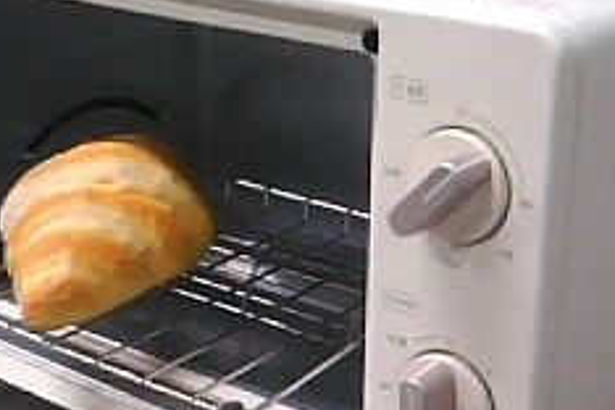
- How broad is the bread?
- about 0.079 m
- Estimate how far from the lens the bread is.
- about 0.482 m
